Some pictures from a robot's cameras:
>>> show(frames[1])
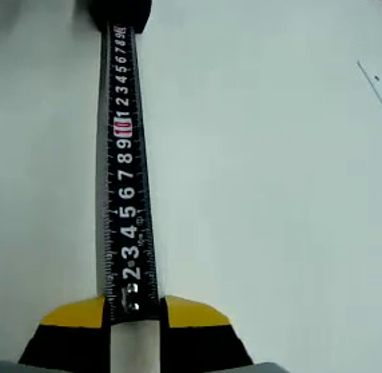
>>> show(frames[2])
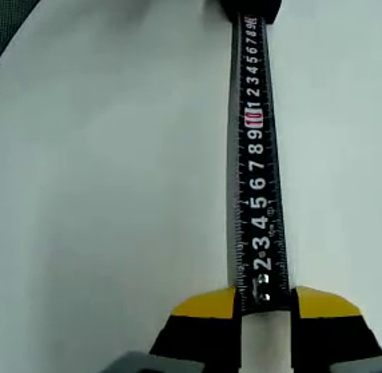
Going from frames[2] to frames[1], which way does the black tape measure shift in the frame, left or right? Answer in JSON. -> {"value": "left"}
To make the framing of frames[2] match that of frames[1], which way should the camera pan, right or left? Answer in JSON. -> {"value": "right"}
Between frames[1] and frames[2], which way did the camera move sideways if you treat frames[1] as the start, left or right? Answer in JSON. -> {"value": "left"}
